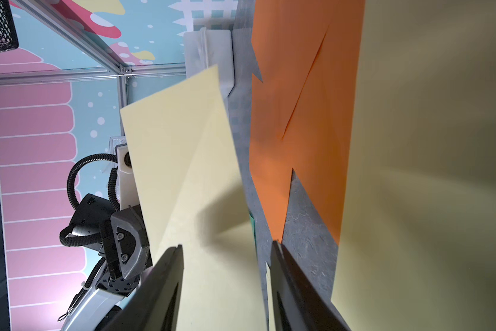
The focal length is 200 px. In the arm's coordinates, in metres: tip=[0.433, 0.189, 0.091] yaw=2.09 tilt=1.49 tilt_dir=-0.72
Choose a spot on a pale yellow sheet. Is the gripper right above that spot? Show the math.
Pale yellow sheet: at (425, 273)
Going straight down, the gripper lands at: (380, 248)
Offset right in the picture ≈ 0.013 m
Offset up in the picture ≈ 0.015 m, ignoring height (the point only appears below the landing spot because of the viewpoint)
Picture right, in the arm's axes = (cos(yaw), sin(yaw)) = (cos(2.09), sin(2.09)) = (-0.496, 0.868)
Picture up, in the arm's axes = (-sin(yaw), cos(yaw)) = (-0.868, -0.496)
Move = offset right × picture right + offset up × picture up = 0.013 × (-0.496, 0.868) + 0.015 × (-0.868, -0.496) = (-0.019, 0.004) m
New position = tip + move = (0.433, 0.189) + (-0.019, 0.004) = (0.414, 0.193) m
Length of the move = √((-0.019)² + 0.004²) = 0.019 m
Lined up (within 0.02 m)? 0.019 < 0.02, so yes
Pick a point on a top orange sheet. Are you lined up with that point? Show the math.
Top orange sheet: at (310, 9)
Going straight down, the gripper lands at: (380, 248)
Offset right in the picture ≈ -0.133 m
Offset up in the picture ≈ 0.066 m
Picture right, in the arm's axes = (cos(yaw), sin(yaw)) = (cos(2.09), sin(2.09)) = (-0.496, 0.868)
Picture up, in the arm's axes = (-sin(yaw), cos(yaw)) = (-0.868, -0.496)
Move = offset right × picture right + offset up × picture up = -0.133 × (-0.496, 0.868) + 0.066 × (-0.868, -0.496) = (0.009, -0.148) m
New position = tip + move = (0.433, 0.189) + (0.009, -0.148) = (0.442, 0.041) m
Length of the move = √(0.009² + (-0.148)²) = 0.148 m
Lined up (within 0.02 m)? 0.148 ≥ 0.02, so no
